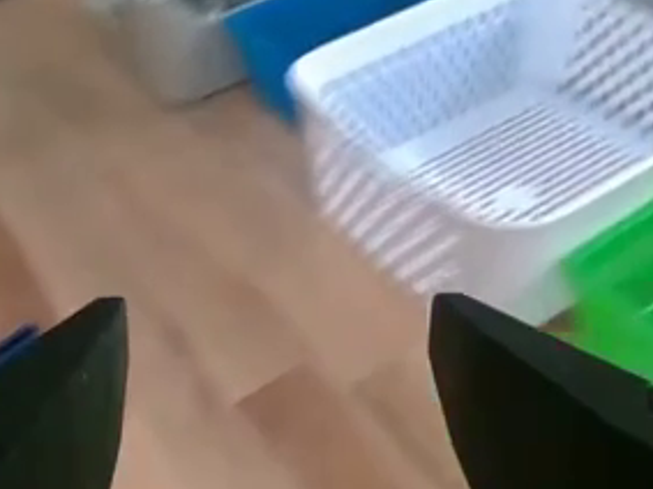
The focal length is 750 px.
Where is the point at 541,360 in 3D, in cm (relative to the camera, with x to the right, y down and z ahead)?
(2.3, 1.2, 8.6)

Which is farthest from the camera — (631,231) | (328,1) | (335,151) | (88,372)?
(328,1)

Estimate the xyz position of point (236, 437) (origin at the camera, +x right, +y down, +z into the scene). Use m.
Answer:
(-0.038, 0.079, 0.311)

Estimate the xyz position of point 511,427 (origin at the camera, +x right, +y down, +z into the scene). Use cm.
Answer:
(2.0, 2.0, 8.8)

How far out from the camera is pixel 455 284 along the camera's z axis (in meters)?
0.319

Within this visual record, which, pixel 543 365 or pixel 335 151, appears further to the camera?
pixel 335 151

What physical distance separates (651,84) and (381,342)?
20.6cm

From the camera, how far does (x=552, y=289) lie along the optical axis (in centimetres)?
31.9

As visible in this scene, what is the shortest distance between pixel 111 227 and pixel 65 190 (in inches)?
1.82

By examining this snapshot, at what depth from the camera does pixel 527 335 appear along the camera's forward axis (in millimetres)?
95

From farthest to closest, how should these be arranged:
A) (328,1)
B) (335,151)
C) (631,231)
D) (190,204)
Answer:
(328,1)
(190,204)
(335,151)
(631,231)

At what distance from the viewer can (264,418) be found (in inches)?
12.50

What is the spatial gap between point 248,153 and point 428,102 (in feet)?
0.353

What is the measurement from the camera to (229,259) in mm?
383

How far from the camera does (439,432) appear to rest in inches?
12.32

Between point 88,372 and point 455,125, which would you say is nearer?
point 88,372

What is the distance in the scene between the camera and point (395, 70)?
1.287 feet

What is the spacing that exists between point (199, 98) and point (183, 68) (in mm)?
28

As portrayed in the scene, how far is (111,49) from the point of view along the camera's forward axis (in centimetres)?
50.6

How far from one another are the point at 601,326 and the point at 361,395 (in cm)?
9.7

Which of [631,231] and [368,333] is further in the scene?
[368,333]

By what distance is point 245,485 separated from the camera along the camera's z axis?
0.296m
